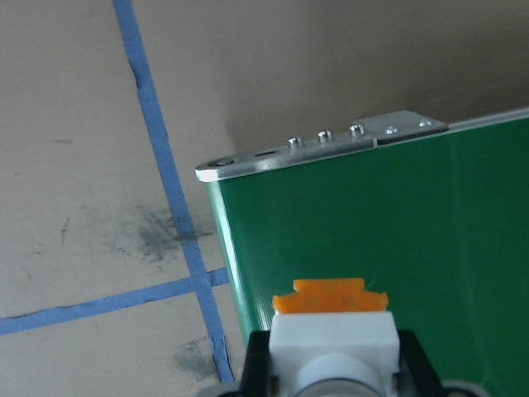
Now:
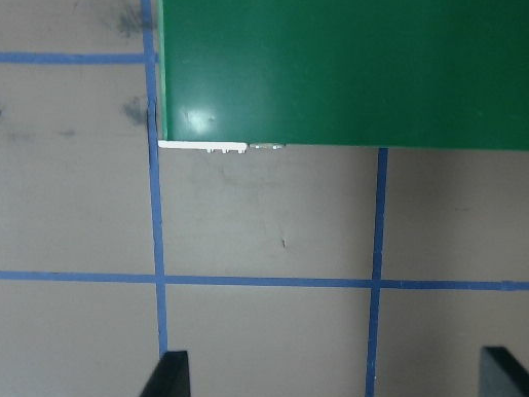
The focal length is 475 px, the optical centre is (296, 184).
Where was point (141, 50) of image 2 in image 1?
[185, 274]
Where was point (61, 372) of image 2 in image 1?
out of view
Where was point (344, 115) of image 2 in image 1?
out of view
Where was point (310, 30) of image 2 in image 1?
[500, 230]
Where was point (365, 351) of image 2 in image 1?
out of view
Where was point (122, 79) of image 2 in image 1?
[164, 322]
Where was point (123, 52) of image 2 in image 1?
[157, 283]
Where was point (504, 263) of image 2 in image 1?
out of view
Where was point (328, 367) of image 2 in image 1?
out of view
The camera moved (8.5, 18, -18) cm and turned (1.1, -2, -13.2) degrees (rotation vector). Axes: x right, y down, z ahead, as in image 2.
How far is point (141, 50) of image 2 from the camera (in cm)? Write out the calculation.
Match in image 1: (185, 274)
Lens distortion: small
Corrected for the turn = (185, 274) rotated by (-1.1, 2, 13.2) degrees = (183, 257)
Parallax in y = 257 - 50 = 207 px
Pixels from centre = 257 - 184 = 73 px
Depth = (focal length * move down - pixels from centre * move ahead) / parallax = (475 * 18 - 73 * (-18)) / 207 = (8550 - (-1314)) / 207 = 9864 / 207 = 47.7 cm
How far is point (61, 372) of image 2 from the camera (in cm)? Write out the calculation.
Match in image 1: out of view, so can't triangulate
Estimated depth: about 55.8 cm
